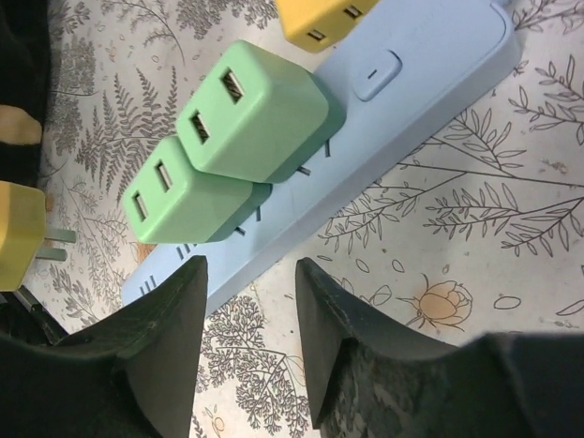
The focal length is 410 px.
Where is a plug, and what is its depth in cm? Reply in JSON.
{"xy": [262, 114], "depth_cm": 12.3}
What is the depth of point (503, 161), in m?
0.140
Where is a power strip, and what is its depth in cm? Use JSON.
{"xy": [443, 27], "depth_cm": 12.7}
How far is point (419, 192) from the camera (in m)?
0.159
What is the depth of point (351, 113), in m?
0.147
